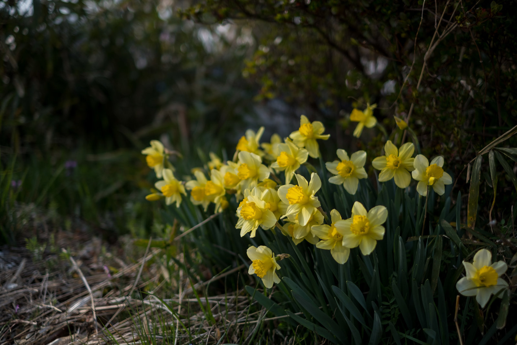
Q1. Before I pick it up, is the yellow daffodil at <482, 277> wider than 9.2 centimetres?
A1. no

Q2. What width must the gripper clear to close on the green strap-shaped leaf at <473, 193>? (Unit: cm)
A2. 1.9 centimetres

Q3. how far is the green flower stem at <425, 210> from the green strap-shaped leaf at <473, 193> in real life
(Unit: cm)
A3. 9.5 centimetres

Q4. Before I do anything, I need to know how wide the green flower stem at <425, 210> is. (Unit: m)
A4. 0.006 metres

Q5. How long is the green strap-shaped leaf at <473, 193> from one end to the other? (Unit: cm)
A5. 13.3 centimetres

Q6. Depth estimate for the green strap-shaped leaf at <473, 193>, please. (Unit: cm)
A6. 73.6 centimetres

